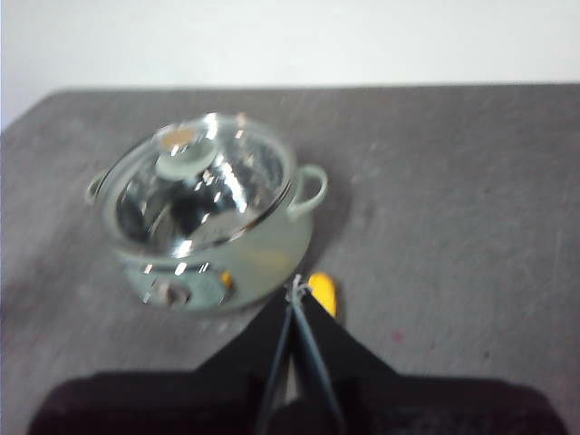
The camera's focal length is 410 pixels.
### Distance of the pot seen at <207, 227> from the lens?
Roughly 22.9 inches from the viewpoint.

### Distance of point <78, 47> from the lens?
Roughly 36.1 inches from the viewpoint.

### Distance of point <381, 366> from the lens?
Roughly 3.2 inches from the viewpoint.

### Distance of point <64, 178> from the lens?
Roughly 29.6 inches from the viewpoint.

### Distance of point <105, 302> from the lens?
Roughly 21.5 inches from the viewpoint.

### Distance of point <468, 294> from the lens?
Roughly 18.3 inches from the viewpoint.

